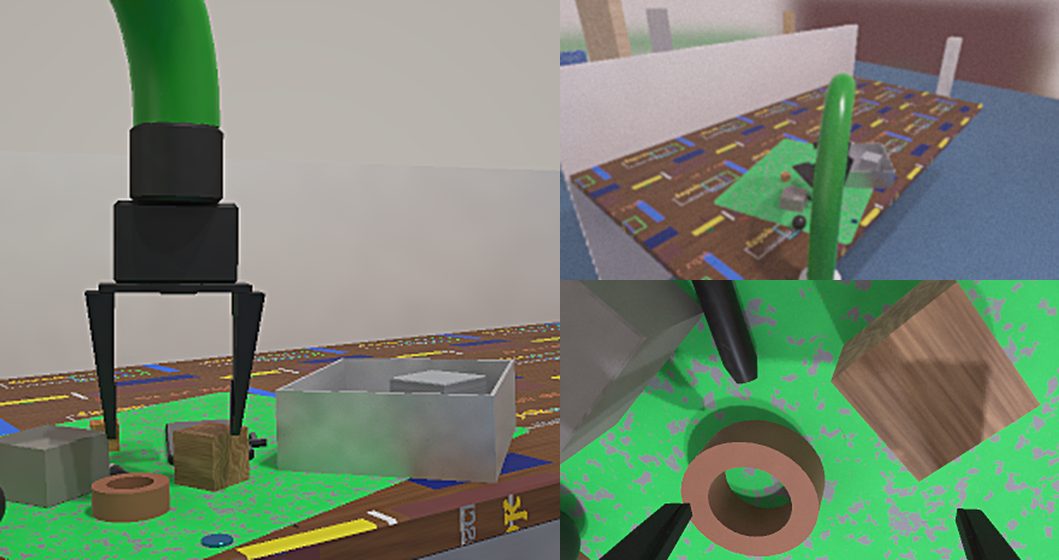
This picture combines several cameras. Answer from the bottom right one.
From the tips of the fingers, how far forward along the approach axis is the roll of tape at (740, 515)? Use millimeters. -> About 36 millimeters along the axis.
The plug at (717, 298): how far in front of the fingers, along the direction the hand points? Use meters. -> About 0.036 meters.
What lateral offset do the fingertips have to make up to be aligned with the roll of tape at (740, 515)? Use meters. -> It's 0.039 meters left.
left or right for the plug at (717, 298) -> Left.
